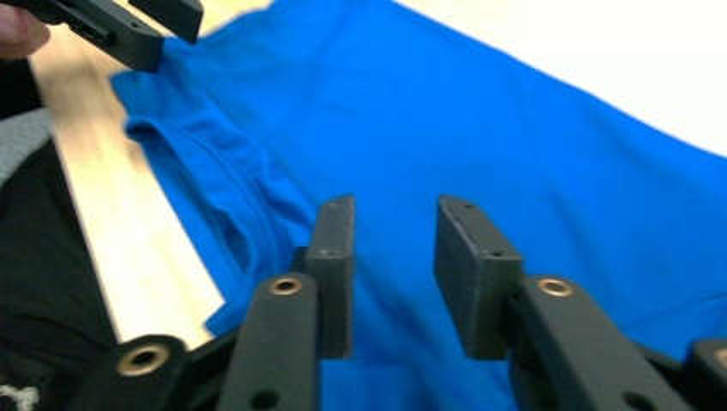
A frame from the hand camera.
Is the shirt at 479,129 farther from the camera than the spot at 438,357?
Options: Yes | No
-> Yes
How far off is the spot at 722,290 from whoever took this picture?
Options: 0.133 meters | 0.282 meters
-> 0.133 meters
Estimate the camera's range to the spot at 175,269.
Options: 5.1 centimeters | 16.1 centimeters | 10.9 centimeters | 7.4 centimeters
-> 16.1 centimeters
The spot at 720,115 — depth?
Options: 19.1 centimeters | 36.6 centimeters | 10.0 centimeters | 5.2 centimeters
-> 19.1 centimeters
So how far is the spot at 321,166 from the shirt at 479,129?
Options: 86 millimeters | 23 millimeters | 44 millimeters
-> 86 millimeters
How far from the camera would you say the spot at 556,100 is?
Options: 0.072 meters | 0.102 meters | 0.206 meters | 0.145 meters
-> 0.206 meters
